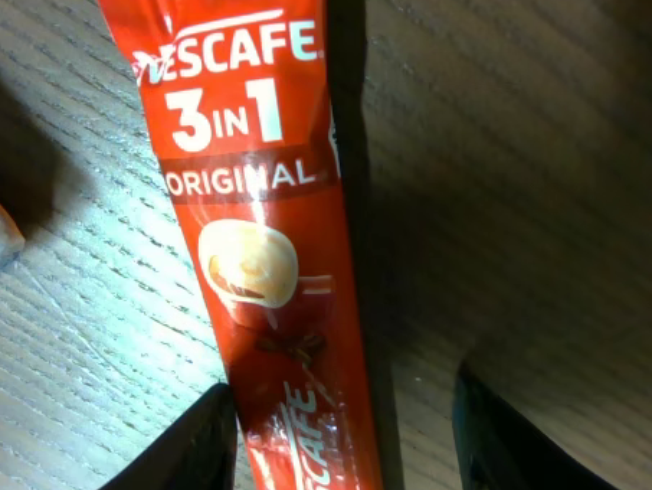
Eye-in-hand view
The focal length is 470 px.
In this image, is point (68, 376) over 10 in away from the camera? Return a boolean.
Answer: False
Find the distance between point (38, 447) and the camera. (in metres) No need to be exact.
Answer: 0.11
